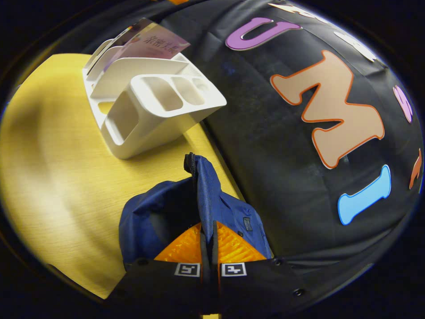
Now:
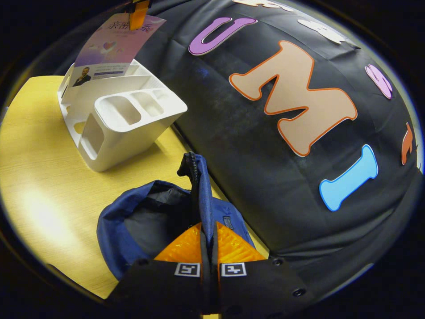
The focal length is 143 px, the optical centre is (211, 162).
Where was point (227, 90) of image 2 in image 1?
[266, 90]
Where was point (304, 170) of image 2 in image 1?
[328, 182]
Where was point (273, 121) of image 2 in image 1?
[309, 129]
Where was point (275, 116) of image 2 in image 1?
[311, 124]
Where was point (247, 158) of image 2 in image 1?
[275, 163]
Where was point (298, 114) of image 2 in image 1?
[333, 125]
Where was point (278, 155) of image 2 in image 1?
[307, 164]
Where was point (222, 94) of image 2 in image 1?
[261, 93]
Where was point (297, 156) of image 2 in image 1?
[325, 168]
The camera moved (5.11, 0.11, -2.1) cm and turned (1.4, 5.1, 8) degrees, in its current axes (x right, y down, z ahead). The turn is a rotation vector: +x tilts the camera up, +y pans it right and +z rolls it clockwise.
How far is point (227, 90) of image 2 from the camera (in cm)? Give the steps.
Same point in image 1: (266, 90)
Lens distortion: too large to triangulate
Estimated depth ≈ 43.1 cm
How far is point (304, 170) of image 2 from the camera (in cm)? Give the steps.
Same point in image 1: (328, 182)
Lens distortion: too large to triangulate
Estimated depth ≈ 40.6 cm
